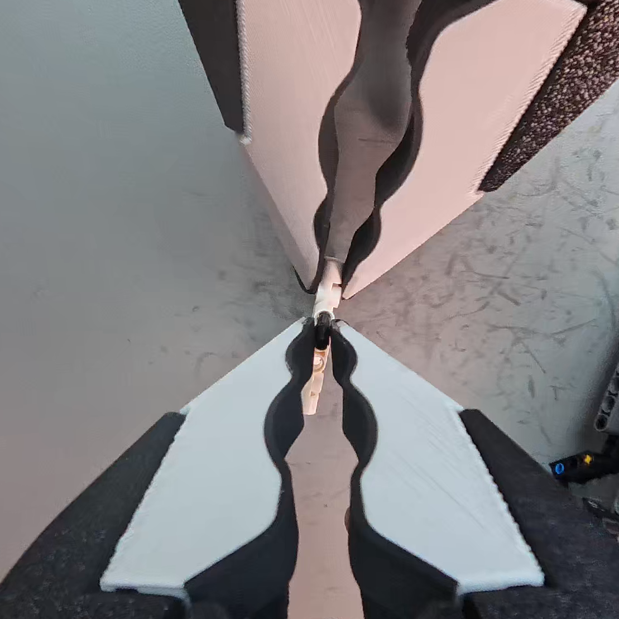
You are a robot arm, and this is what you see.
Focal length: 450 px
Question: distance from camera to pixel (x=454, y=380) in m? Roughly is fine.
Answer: 0.19 m

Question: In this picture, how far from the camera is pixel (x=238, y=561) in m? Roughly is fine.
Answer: 0.06 m

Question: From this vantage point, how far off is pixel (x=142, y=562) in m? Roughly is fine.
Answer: 0.06 m

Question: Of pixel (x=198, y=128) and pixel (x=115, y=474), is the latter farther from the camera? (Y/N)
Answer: N

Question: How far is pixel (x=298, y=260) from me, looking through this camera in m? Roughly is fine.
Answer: 0.15 m

